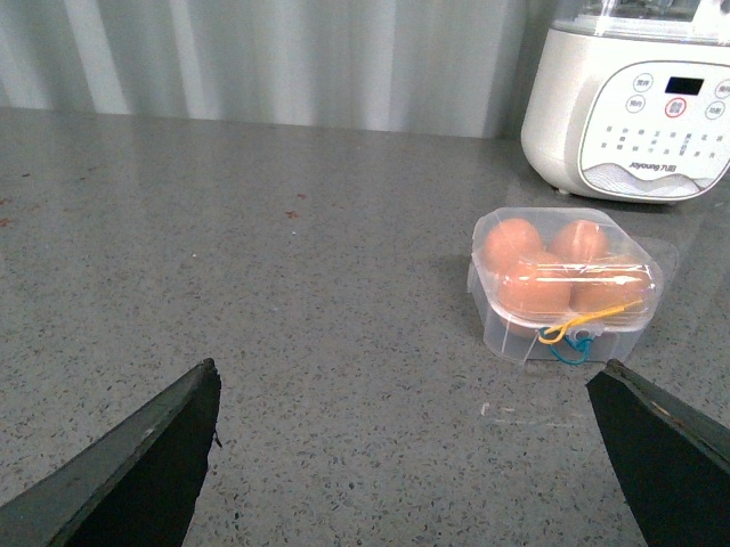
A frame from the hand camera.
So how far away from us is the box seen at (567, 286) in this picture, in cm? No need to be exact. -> 26 centimeters.
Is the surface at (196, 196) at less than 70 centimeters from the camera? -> Yep.
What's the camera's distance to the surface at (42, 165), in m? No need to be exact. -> 0.53 meters.
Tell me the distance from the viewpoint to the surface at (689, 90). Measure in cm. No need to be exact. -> 42 centimeters.
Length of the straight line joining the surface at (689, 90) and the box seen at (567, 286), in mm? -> 301 millimeters.
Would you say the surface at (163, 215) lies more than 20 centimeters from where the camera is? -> Yep.
